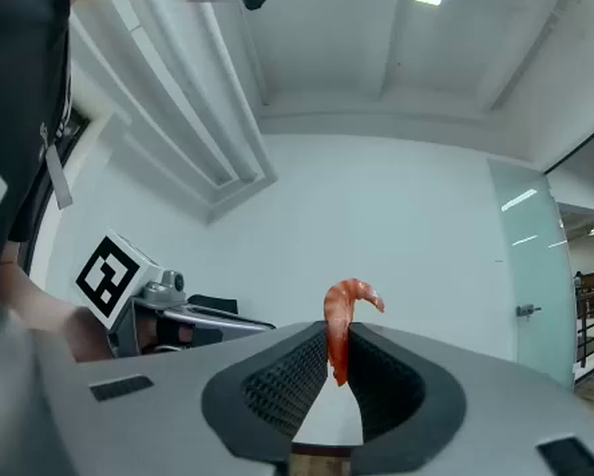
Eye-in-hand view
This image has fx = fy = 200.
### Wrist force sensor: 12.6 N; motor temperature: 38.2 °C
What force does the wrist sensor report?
12.6 N

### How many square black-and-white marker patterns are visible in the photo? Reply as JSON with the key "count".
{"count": 1}

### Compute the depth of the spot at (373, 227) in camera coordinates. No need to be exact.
About 4 feet

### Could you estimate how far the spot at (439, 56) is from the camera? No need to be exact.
About 4 feet

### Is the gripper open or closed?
The gripper is closed around an object.

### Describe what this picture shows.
A gripper holds a shrimp up in a white-walled room with a glass door on the right and part of a person on the left.

